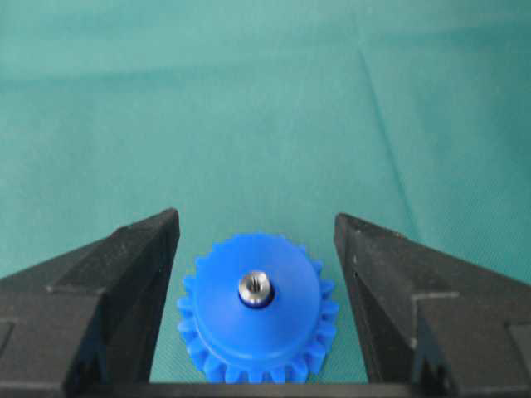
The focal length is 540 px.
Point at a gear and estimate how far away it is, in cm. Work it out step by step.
Pixel: (256, 337)
Endpoints: (178, 308), (338, 308)
Size in pixels = 338 - 178 = 160 px
True size ≈ 6.3 cm
Distance = focal length · true size / size in pixels = 540 · 6.3 / 160 = 21.3 cm
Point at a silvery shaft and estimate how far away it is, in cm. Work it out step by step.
Pixel: (255, 288)
Endpoints: (256, 271), (256, 308)
Size in pixels = 308 - 271 = 37 px
True size ≈ 1.4 cm
Distance = focal length · true size / size in pixels = 540 · 1.4 / 37 = 20.4 cm
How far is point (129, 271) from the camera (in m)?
0.109
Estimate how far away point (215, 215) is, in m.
0.267
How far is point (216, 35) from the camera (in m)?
0.324
